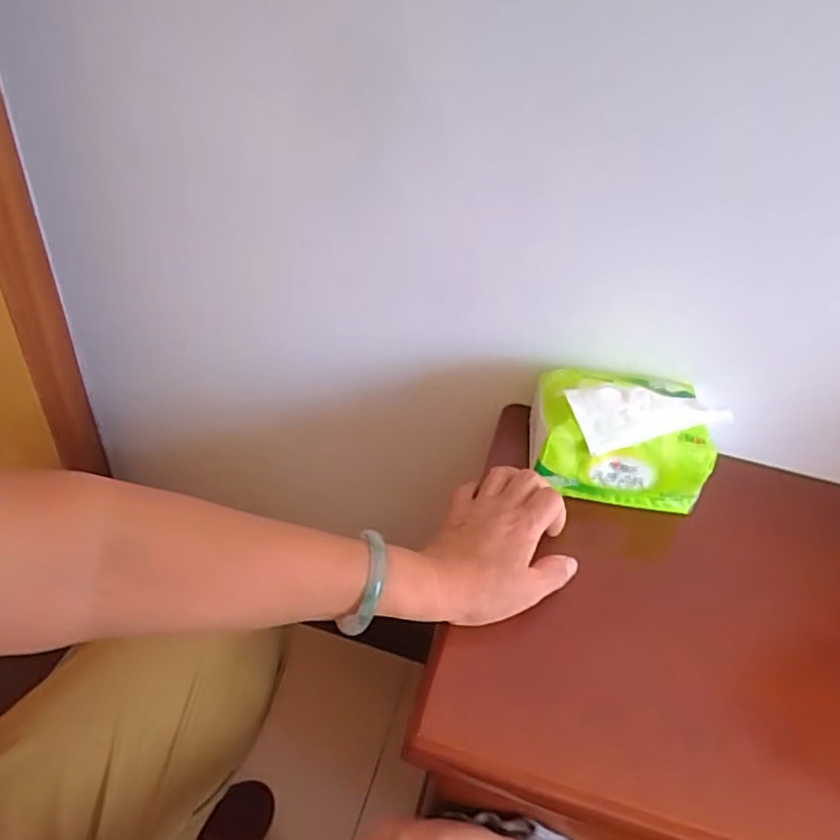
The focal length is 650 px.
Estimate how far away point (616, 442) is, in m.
0.499
